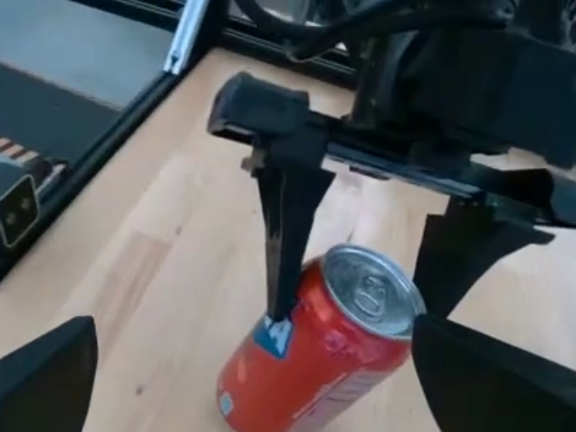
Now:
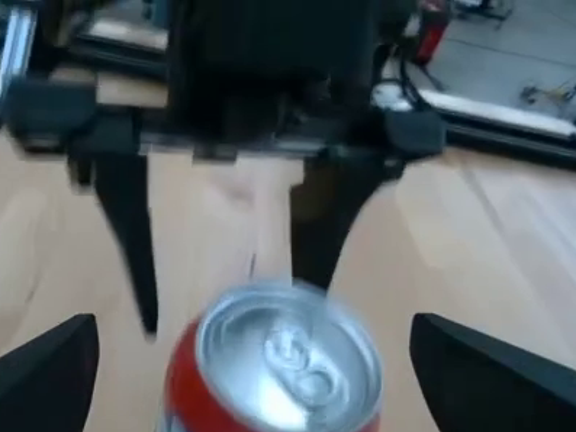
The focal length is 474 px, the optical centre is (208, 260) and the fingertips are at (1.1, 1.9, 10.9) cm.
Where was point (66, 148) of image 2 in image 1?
[255, 142]
